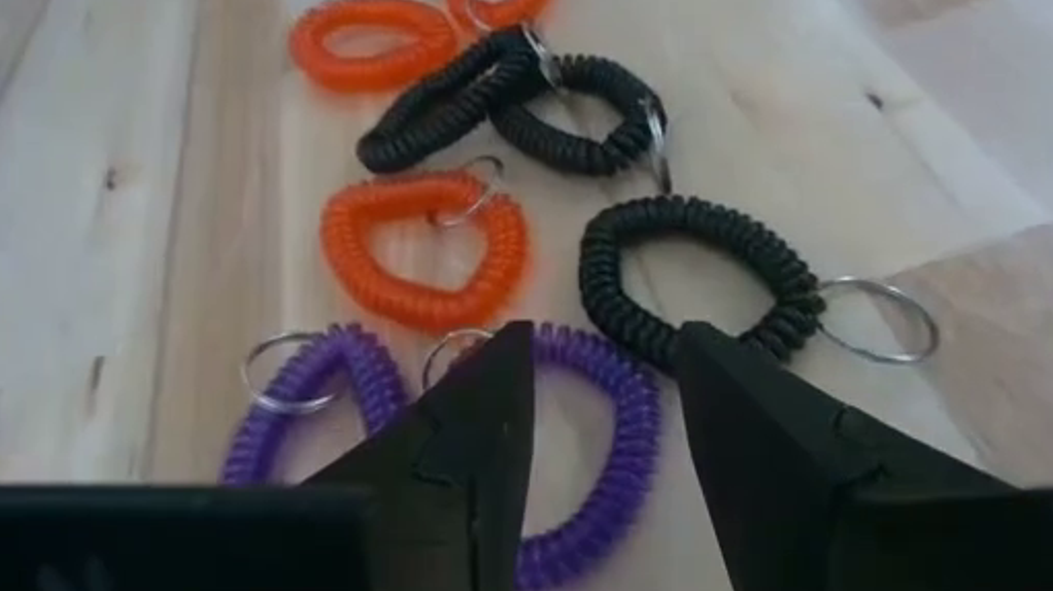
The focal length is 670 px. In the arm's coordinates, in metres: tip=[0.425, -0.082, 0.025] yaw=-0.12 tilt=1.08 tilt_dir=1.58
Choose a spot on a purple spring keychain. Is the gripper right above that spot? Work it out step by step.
Purple spring keychain: at (561, 552)
Going straight down, the gripper lands at: (638, 437)
Error right in the image ≈ -0.017 m
Error up in the image ≈ -0.020 m
Image right, in the arm's axes = (cos(yaw), sin(yaw)) = (cos(-0.12), sin(-0.12)) = (0.993, -0.120)
Image up, in the arm's axes = (-sin(yaw), cos(yaw)) = (0.120, 0.993)
Move = error right · image right + error up · image up = -0.017 · (0.993, -0.120) + (-0.020) · (0.120, 0.993) = (-0.019, -0.018) m
New position = tip + move = (0.425, -0.082) + (-0.019, -0.018) = (0.406, -0.100) m
Distance to move = √((-0.019)² + (-0.018)²) = 0.026 m
Lined up (within 0.02 m)? 0.026 ≥ 0.02, so no
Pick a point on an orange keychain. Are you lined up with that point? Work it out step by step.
Orange keychain: at (392, 68)
Going straight down, the gripper lands at: (638, 437)
Error right in the image ≈ -0.070 m
Error up in the image ≈ 0.130 m
Image right, in the arm's axes = (cos(yaw), sin(yaw)) = (cos(-0.12), sin(-0.12)) = (0.993, -0.120)
Image up, in the arm's axes = (-sin(yaw), cos(yaw)) = (0.120, 0.993)
Move = error right · image right + error up · image up = -0.070 · (0.993, -0.120) + 0.130 · (0.120, 0.993) = (-0.054, 0.137) m
New position = tip + move = (0.425, -0.082) + (-0.054, 0.137) = (0.371, 0.055) m
Distance to move = √((-0.054)² + 0.137²) = 0.147 m
Lined up (within 0.02 m)? 0.147 ≥ 0.02, so no
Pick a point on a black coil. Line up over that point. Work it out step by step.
Black coil: at (650, 219)
Going straight down, the gripper lands at: (638, 437)
Error right in the image ≈ 0.008 m
Error up in the image ≈ 0.052 m
Image right, in the arm's axes = (cos(yaw), sin(yaw)) = (cos(-0.12), sin(-0.12)) = (0.993, -0.120)
Image up, in the arm's axes = (-sin(yaw), cos(yaw)) = (0.120, 0.993)
Move = error right · image right + error up · image up = 0.008 · (0.993, -0.120) + 0.052 · (0.120, 0.993) = (0.014, 0.051) m
New position = tip + move = (0.425, -0.082) + (0.014, 0.051) = (0.439, -0.031) m
Distance to move = √(0.014² + 0.051²) = 0.053 m
Lined up before the move (within 0.02 m)? 0.053 ≥ 0.02, so no
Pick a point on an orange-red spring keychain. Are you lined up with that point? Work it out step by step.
Orange-red spring keychain: at (444, 192)
Going straight down, the gripper lands at: (638, 437)
Error right in the image ≈ -0.047 m
Error up in the image ≈ 0.071 m
Image right, in the arm's axes = (cos(yaw), sin(yaw)) = (cos(-0.12), sin(-0.12)) = (0.993, -0.120)
Image up, in the arm's axes = (-sin(yaw), cos(yaw)) = (0.120, 0.993)
Move = error right · image right + error up · image up = -0.047 · (0.993, -0.120) + 0.071 · (0.120, 0.993) = (-0.038, 0.076) m
New position = tip + move = (0.425, -0.082) + (-0.038, 0.076) = (0.387, -0.006) m
Distance to move = √((-0.038)² + 0.076²) = 0.085 m
Lined up (within 0.02 m)? 0.085 ≥ 0.02, so no
